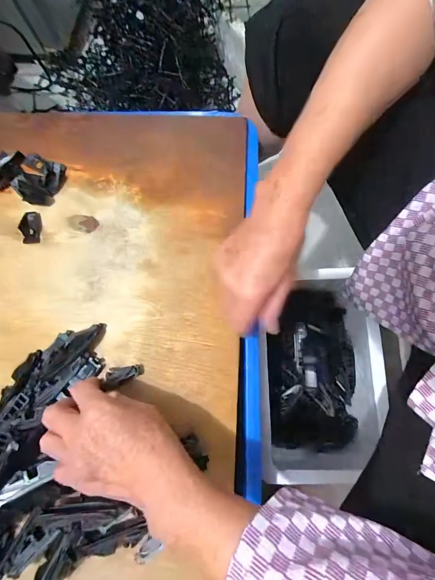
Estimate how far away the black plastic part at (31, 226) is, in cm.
39.3
